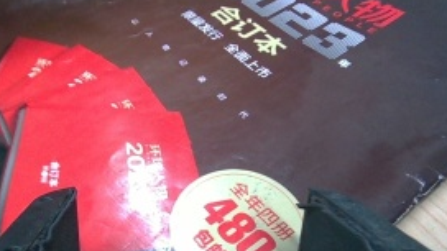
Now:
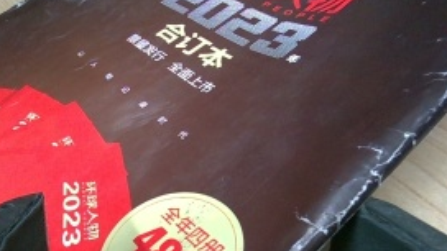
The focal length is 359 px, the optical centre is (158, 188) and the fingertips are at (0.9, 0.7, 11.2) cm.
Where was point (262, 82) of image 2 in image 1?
[317, 79]
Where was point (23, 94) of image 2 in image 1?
[77, 52]
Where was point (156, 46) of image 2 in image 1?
[212, 25]
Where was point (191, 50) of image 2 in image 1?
[246, 34]
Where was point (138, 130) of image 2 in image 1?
[199, 103]
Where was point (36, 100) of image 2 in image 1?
[91, 61]
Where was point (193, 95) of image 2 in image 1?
[250, 78]
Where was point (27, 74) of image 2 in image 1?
[78, 34]
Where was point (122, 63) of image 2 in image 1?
[178, 36]
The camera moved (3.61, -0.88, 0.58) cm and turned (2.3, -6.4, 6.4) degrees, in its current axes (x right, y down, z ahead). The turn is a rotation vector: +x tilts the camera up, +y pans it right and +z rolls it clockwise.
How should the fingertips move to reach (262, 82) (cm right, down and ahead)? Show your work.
In image 1: (317, 79)
Lens distortion: small
Without the rotation = (317, 79) rotated by (-2.3, 6.4, -6.4) degrees = (352, 69)
Disparity in x = 352 - 262 = 90 px
Pixels from centre = 352 - 158 = 194 px
Depth = (focal length × move right - pixels from centre × move ahead) / disparity = (359 × 3.61 - 194 × 0.58) / 90 = (1295.99 - 112.52) / 90 = 1183.47 / 90 = 13.1 cm
Right of the camera = (x - centre x) × depth / focal length = (262 - 158) × 13.1 / 359 = 3.8 cm
Down from the camera = (y - centre y) × depth / focal length = (82 - 188) × 13.1 / 359 = -3.9 cm
Offset = (right, down, depth) - fingertips = (3.8, -3.9, 13.1) - (0.9, 0.7, 11.2) = (2.9, -4.6, 1.9) cm
Between the fingers? no
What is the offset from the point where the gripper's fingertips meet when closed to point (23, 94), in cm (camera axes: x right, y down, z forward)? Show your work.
In image 1: (77, 52)
Lens distortion: small
Without the rotation = (77, 52) rotated by (-2.3, 6.4, -6.4) degrees = (106, 78)
Disparity in x = 106 - 23 = 83 px
Pixels from centre = 106 - 158 = -52 px
Depth = (focal length × move right - pixels from centre × move ahead) / disparity = (359 × 3.61 - (-52) × 0.58) / 83 = (1295.99 - (-30.16)) / 83 = 1326.15 / 83 = 16.0 cm
Right of the camera = (x - centre x) × depth / focal length = (23 - 158) × 16.0 / 359 = -6.0 cm
Down from the camera = (y - centre y) × depth / focal length = (94 - 188) × 16.0 / 359 = -4.2 cm
Offset = (right, down, depth) - fingertips = (-6.0, -4.2, 16.0) - (0.9, 0.7, 11.2) = (-6.9, -4.9, 4.8) cm
Between the fingers? no
